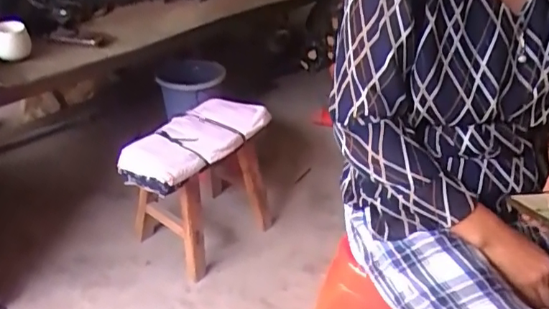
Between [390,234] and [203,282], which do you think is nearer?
[390,234]

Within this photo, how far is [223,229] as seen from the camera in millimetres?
1804

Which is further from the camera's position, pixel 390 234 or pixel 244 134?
pixel 244 134

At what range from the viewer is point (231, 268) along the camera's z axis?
61.05 inches

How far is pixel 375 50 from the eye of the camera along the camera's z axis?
2.494 ft

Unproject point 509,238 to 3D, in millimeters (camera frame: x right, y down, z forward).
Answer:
(314, 112, 722)

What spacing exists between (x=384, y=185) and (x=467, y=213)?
4.89 inches

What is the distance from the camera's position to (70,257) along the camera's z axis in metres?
1.487

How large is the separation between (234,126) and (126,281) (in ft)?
1.670

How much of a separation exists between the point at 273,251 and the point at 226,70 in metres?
0.784

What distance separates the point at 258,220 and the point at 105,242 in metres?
0.451

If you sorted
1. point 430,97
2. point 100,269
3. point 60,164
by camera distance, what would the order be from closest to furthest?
1. point 430,97
2. point 100,269
3. point 60,164

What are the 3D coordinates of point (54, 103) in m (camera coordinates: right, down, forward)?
(-0.904, -0.211, 2.218)

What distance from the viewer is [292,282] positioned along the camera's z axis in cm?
156.7

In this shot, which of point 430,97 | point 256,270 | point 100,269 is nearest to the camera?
point 430,97

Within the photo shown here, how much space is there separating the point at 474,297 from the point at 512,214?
0.172m

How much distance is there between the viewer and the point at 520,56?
712mm

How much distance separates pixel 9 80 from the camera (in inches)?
52.13

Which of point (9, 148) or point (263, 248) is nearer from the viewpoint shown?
point (263, 248)

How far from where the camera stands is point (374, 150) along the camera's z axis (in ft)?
2.550

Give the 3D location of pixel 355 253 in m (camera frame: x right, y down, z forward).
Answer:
(0.131, 0.160, 0.873)

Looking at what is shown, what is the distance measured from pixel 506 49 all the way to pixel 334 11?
1.162 m

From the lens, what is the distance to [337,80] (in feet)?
2.627
